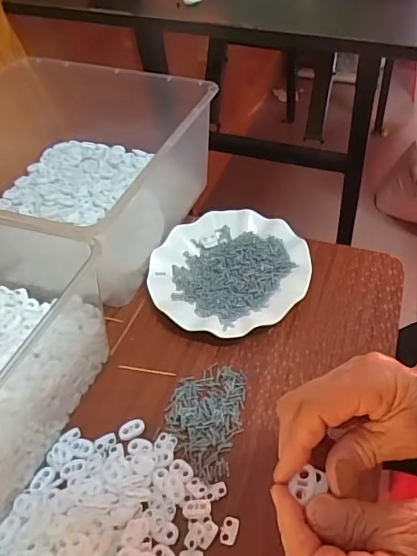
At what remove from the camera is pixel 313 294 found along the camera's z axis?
525 millimetres

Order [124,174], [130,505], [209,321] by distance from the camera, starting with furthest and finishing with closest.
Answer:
1. [124,174]
2. [209,321]
3. [130,505]

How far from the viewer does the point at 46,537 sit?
38.4 centimetres

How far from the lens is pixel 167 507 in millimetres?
394

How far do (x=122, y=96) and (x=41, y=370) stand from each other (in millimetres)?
426

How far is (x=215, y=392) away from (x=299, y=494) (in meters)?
0.210

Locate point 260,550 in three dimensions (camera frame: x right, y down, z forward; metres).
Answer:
(0.044, 0.212, 0.366)

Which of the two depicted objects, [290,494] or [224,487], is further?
[224,487]

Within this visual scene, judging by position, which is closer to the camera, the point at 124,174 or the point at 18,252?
the point at 18,252

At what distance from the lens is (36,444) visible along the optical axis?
445mm

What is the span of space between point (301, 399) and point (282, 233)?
324 millimetres

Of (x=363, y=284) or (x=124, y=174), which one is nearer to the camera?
(x=363, y=284)

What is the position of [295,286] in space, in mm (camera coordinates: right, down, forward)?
(102, 9, 513)

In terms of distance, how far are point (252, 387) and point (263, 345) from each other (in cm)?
5.0

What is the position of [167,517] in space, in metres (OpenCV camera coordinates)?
(-0.029, 0.192, 0.391)

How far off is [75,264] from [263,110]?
162.3cm

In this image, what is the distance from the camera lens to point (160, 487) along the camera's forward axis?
0.405 meters

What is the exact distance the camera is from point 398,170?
47.46 inches

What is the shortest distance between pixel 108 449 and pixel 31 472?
0.207ft

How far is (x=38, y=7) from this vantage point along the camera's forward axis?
24.68 inches

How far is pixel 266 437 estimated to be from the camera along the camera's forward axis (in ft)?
1.394

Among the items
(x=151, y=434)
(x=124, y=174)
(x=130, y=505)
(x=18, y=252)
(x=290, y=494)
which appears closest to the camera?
(x=290, y=494)

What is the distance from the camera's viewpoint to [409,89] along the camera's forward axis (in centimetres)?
179.0
